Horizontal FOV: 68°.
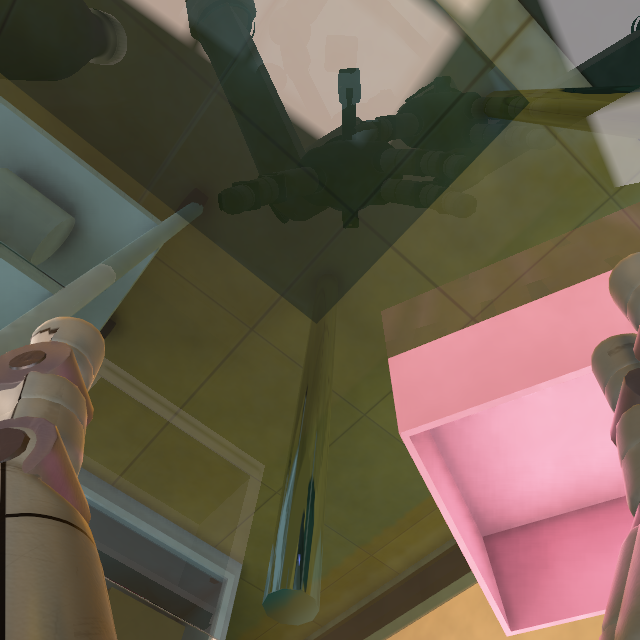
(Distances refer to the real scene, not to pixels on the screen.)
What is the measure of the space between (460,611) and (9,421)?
51.07 inches

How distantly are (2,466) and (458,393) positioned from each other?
0.526 feet

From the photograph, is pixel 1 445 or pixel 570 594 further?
pixel 570 594

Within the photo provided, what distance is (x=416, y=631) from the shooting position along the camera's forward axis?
1.19m

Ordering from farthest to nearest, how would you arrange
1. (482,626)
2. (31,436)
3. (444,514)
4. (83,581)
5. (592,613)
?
1. (482,626)
2. (592,613)
3. (444,514)
4. (31,436)
5. (83,581)

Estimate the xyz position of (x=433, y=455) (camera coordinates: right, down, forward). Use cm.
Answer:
(5.6, 6.7, 23.4)

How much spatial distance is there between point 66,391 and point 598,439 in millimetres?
260

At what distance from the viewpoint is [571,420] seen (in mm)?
251

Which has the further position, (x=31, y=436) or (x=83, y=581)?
(x=31, y=436)

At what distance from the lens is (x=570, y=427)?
253 millimetres

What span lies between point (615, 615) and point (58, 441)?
90 millimetres

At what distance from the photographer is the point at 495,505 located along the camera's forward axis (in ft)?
0.92

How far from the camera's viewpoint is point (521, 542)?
27.5 cm

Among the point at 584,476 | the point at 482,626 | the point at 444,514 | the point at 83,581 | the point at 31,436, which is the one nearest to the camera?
the point at 83,581

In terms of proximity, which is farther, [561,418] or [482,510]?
[482,510]

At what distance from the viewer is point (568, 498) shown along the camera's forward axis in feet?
0.90

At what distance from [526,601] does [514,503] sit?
0.164ft

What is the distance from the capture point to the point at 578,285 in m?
0.22

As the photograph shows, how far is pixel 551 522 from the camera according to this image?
277 millimetres

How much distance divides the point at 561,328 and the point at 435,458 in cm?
8.7

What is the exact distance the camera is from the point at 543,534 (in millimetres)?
273

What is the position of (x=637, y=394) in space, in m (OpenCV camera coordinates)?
(0.068, 0.016, 0.102)

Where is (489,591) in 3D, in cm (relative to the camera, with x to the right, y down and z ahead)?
(8.1, 13.0, 22.7)
